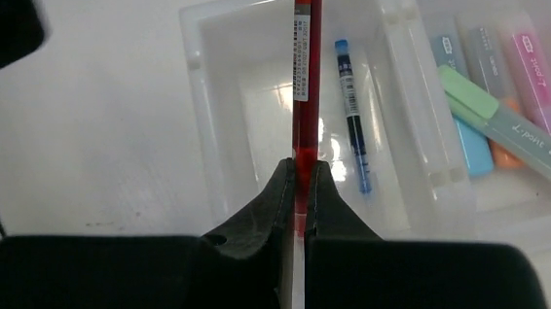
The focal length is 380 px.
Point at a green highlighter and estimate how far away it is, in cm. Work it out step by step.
Location: (516, 133)
Endpoints: (503, 147), (523, 117)
Apparent size = √((523 - 503)² + (147 - 117)²) = 36 px
True size ≈ 2.2 cm
Depth = focal length × true size / apparent size = 380 × 2.2 / 36 = 23.2 cm
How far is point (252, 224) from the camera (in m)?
0.084
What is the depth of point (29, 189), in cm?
27.6
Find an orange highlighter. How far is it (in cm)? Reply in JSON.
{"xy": [488, 67], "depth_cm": 26.1}
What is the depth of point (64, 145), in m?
0.281
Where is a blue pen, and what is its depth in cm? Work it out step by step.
Location: (347, 82)
Endpoints: (340, 40), (366, 193)
Apparent size = √((366 - 340)² + (193 - 40)²) = 155 px
True size ≈ 11.0 cm
Depth = focal length × true size / apparent size = 380 × 11.0 / 155 = 27.0 cm
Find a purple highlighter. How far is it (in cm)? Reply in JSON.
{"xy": [531, 72], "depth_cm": 25.8}
